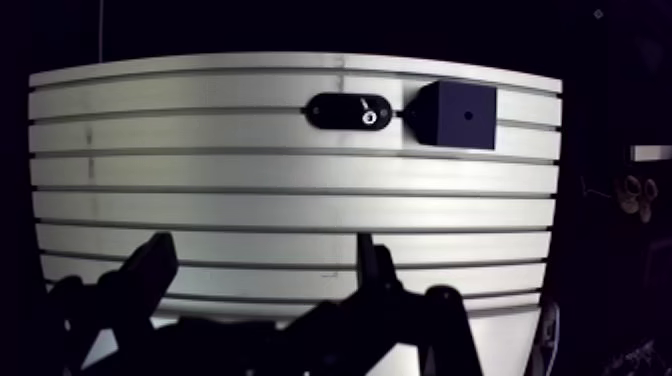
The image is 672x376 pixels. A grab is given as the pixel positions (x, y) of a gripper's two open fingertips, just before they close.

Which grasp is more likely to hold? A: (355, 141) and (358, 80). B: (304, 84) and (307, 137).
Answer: A

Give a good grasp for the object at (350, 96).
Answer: [[349, 84], [349, 136]]

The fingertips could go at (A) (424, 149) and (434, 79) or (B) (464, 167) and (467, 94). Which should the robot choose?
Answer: A

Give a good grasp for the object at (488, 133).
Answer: [[449, 153], [450, 79]]

